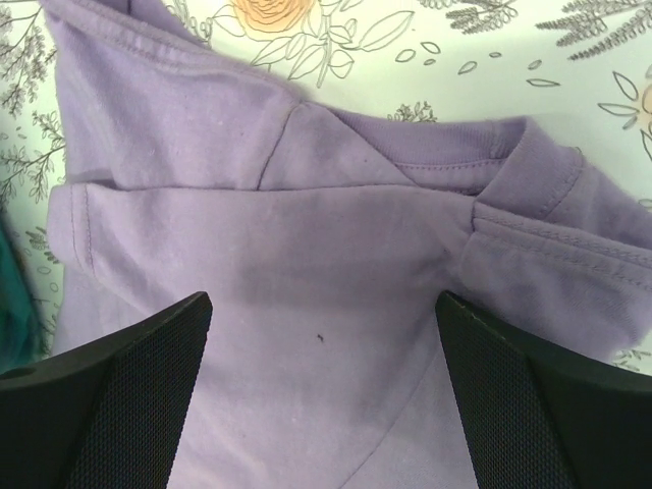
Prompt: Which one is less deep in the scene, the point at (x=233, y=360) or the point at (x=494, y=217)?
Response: the point at (x=494, y=217)

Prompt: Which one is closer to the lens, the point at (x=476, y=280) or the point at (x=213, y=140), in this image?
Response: the point at (x=476, y=280)

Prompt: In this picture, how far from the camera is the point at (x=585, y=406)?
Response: 6.3 cm

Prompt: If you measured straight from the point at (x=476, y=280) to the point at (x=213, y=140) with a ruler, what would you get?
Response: 11.5 cm

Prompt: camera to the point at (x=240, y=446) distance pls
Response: 19.1 cm

